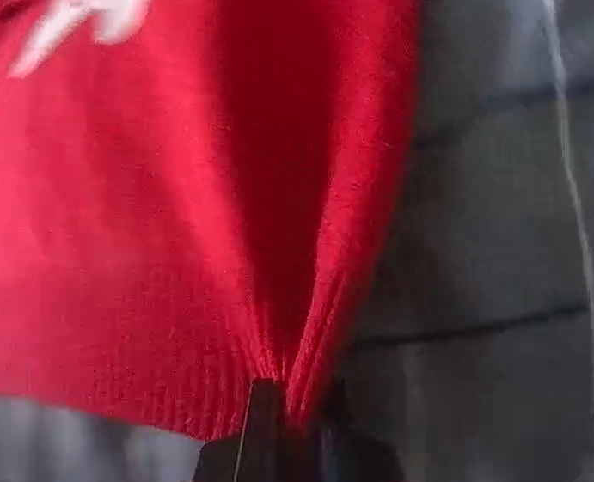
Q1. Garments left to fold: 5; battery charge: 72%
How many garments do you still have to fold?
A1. 5 garments

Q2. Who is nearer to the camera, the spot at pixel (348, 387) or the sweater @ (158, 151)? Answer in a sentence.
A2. Weighing the spot at pixel (348, 387) against the sweater @ (158, 151) for camera distance, the nearer is the spot at pixel (348, 387).

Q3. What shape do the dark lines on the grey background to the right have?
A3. They are long and thin, running roughly straight at a slight slant.

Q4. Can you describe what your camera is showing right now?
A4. Your dark gripper is pinching the ribbed edge of a red knitted garment with a white mark on it, in front of a grey background with dark lines.

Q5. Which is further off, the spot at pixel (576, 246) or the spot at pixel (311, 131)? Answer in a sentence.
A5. Ranking the spot at pixel (576, 246) and the spot at pixel (311, 131) by depth, the farther comes out as the spot at pixel (311, 131).

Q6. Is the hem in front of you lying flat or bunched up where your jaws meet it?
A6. It is bunched up into folds at your jaws.

